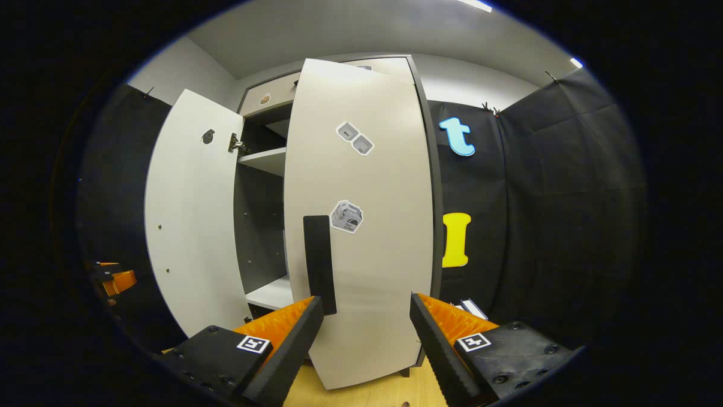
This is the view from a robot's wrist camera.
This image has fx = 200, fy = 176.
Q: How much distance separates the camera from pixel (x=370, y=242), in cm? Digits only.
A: 32.6
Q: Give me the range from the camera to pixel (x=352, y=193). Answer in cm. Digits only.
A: 32.6
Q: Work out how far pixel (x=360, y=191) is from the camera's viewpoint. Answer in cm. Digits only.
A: 32.8
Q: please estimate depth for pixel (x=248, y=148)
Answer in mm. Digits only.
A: 490
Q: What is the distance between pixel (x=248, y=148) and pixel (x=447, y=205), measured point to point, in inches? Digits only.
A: 37.9
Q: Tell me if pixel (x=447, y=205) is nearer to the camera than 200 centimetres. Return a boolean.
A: True
